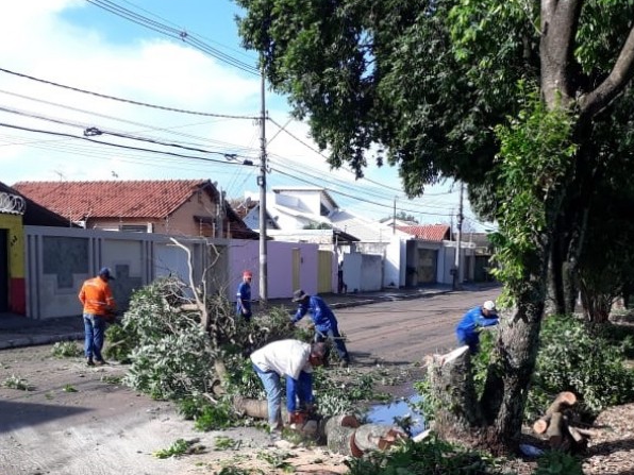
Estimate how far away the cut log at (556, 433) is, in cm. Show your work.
Endpoints: (557, 411), (561, 450)
Real size ~ 36.4 cm
Apparent size = sqrt((561 - 557)**2 + (450 - 411)**2) = 39 px
Focal length ~ 720 px
Distance = focal length * real size / apparent size = 720 * 36.4 / 39 = 672.0 cm
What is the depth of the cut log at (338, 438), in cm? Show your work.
Endpoints: (339, 424), (339, 454)
Real size ~ 28.4 cm
Apparent size = 454 - 424 = 30 px
Distance = focal length * real size / apparent size = 720 * 28.4 / 30 = 681.6 cm
